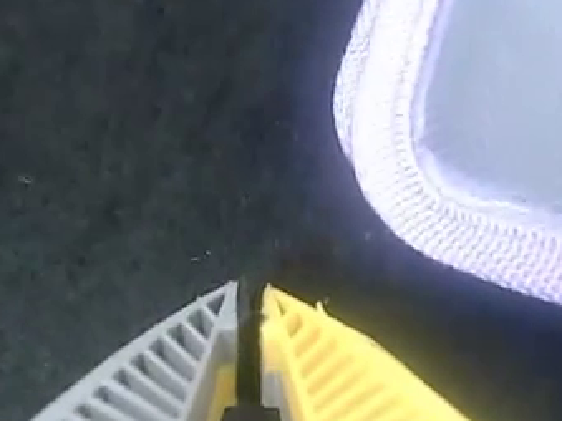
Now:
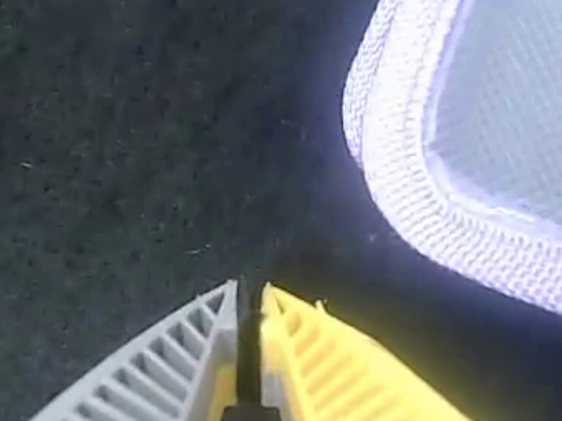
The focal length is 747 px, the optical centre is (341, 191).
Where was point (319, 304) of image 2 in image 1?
[318, 305]
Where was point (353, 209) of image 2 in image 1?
[348, 208]
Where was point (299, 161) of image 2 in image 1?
[292, 163]
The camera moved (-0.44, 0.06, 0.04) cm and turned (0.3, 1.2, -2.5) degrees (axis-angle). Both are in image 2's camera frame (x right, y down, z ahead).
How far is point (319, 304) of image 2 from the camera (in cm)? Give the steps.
Match in image 1: (318, 305)
Lens distortion: small
Corrected for the turn = (318, 305) rotated by (-0.3, -1.2, 2.5) degrees = (297, 308)
Disparity in x = 297 - 319 = -22 px
Pixels from centre = 297 - 341 = -44 px
Depth = (focal length · move right - pixels from centre · move ahead) / disparity = (747 · (-0.44) - (-44) · 0.04) / (-22) = (-328.68 - (-1.76)) / (-22) = -326.92 / (-22) = 14.9 cm
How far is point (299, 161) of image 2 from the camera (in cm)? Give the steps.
Match in image 1: (292, 163)
Lens distortion: small
Corrected for the turn = (292, 163) rotated by (-0.3, -1.2, 2.5) degrees = (277, 164)
Disparity in x = 277 - 299 = -22 px
Pixels from centre = 277 - 341 = -64 px
Depth = (focal length · move right - pixels from centre · move ahead) / disparity = (747 · (-0.44) - (-64) · 0.04) / (-22) = (-328.68 - (-2.56)) / (-22) = -326.12 / (-22) = 14.8 cm
